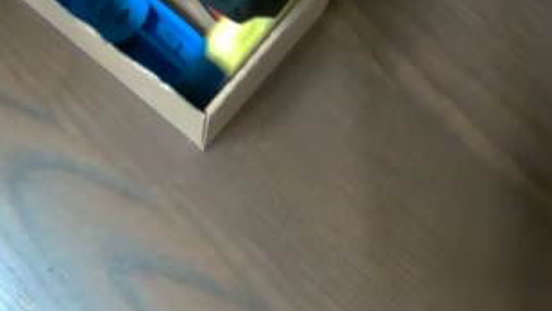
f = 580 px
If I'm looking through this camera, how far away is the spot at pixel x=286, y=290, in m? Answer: approximately 0.399m
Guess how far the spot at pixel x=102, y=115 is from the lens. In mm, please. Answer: approximately 399mm
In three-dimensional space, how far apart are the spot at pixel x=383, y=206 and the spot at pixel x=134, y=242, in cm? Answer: approximately 17.5cm
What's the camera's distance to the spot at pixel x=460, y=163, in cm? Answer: approximately 43.3cm
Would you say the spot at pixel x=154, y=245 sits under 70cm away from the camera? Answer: yes
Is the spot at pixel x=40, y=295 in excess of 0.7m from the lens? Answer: no
